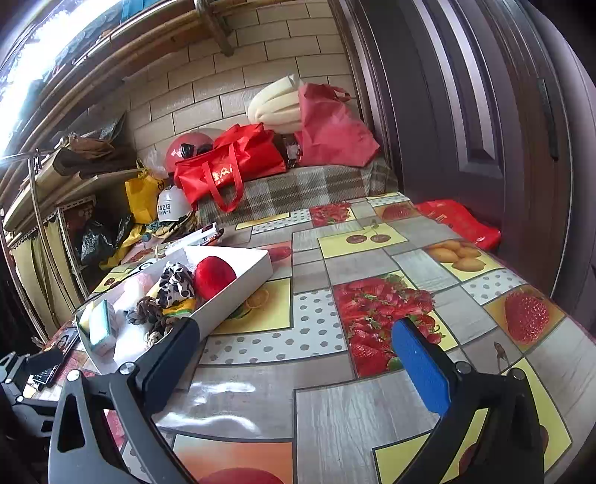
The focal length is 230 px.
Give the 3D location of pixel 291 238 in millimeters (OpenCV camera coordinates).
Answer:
(-10, -30, 525)

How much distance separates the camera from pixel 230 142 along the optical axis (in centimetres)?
74.5

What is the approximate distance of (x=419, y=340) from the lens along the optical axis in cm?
8.3

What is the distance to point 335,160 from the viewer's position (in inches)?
28.75

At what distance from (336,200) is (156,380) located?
76.8 centimetres

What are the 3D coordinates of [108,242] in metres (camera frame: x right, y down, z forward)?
(-0.891, -0.042, 0.821)

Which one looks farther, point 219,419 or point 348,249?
point 348,249

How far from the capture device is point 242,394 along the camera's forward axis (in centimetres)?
17.6

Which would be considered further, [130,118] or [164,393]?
[130,118]

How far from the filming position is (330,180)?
75.4 cm

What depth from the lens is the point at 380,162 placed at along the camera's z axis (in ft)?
2.322

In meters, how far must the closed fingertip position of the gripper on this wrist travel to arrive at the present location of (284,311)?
0.164

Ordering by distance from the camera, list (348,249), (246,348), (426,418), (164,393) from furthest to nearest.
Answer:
1. (348,249)
2. (246,348)
3. (426,418)
4. (164,393)

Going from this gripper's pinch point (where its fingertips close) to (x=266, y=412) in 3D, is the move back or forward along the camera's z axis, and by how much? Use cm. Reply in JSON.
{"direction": "forward", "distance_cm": 2.7}

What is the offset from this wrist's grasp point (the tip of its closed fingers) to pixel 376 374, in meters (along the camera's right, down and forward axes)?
(0.070, 0.071, 0.043)

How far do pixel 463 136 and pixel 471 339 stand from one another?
705mm

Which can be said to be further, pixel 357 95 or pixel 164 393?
pixel 357 95

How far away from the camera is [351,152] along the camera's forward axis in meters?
0.694

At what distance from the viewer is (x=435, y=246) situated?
1.110ft

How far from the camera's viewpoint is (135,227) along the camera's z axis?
2.964 ft

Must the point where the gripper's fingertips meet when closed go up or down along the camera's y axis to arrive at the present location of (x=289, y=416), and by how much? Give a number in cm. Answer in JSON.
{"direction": "down", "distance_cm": 9.6}

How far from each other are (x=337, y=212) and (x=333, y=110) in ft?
1.364

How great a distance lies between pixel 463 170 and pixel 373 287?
0.642 m

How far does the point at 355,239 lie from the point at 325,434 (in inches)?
14.50

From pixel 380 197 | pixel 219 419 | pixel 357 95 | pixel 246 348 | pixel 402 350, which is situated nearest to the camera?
pixel 402 350

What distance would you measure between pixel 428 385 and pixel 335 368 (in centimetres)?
13.7

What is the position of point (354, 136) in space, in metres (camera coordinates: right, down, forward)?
(0.195, -0.387, 0.683)
